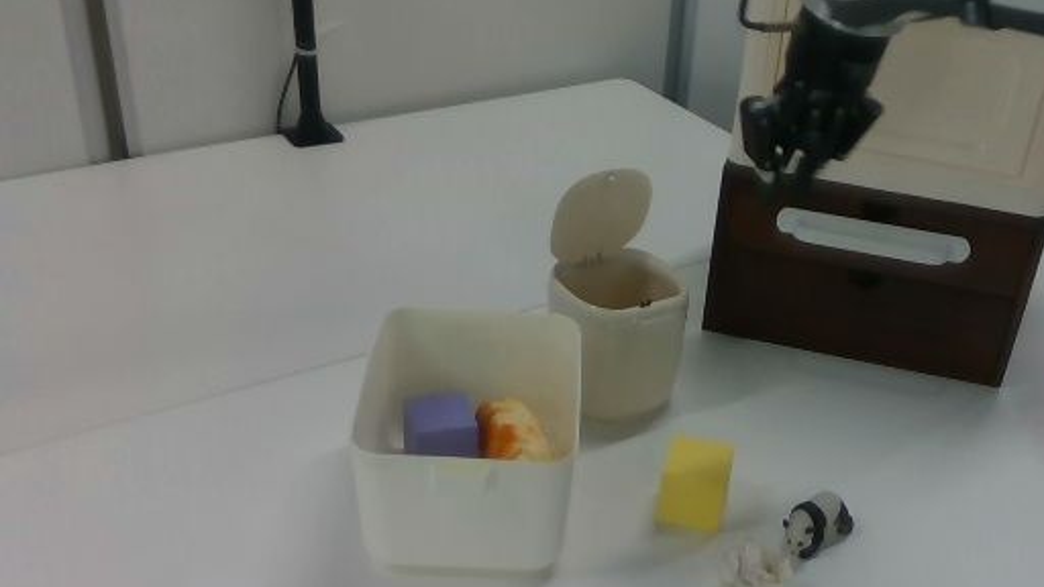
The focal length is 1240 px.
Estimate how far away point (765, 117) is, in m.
0.997
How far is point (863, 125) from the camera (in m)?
1.059
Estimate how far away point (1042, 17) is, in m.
0.704
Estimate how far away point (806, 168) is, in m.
1.077
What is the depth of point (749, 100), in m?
1.003
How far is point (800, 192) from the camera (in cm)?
109.0
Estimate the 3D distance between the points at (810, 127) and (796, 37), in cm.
7.7
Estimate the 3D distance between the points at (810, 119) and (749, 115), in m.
0.052
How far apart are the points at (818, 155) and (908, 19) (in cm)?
24.7
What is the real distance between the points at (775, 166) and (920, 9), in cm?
29.1
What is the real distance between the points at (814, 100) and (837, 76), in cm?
4.3
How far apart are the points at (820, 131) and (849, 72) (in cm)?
8.0
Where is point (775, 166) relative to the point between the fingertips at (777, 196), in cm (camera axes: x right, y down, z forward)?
-0.7, -1.8, -4.9
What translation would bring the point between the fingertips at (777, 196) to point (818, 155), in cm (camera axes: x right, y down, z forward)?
3.1, -3.0, -3.4
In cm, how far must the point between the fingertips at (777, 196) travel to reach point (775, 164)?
5.5
